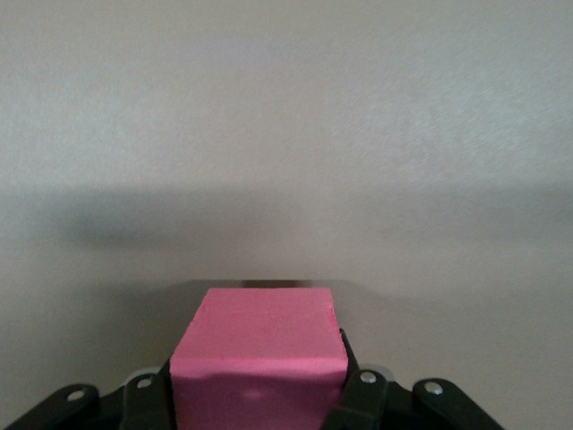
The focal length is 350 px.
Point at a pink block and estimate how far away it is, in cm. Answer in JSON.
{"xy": [260, 362], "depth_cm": 11.1}
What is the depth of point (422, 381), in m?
0.11
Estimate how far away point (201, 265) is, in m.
0.20
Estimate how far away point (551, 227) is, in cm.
18.7
